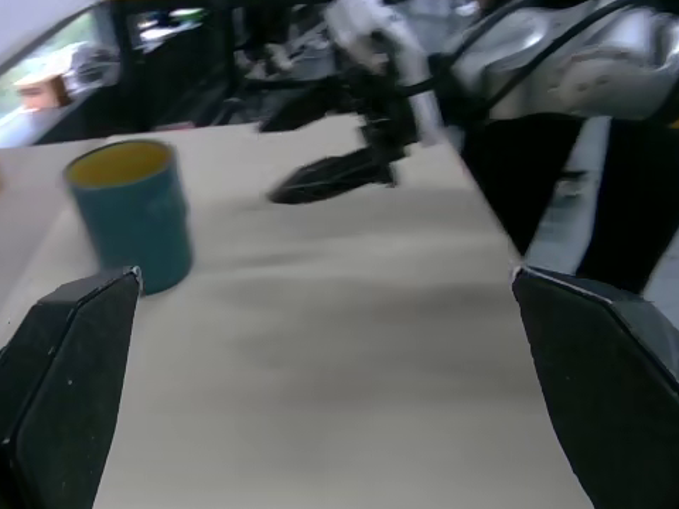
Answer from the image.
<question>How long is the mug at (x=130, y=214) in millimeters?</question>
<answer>113 mm.</answer>
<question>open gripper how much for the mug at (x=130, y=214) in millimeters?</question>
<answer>73 mm.</answer>
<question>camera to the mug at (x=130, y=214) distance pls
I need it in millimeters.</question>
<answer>373 mm.</answer>
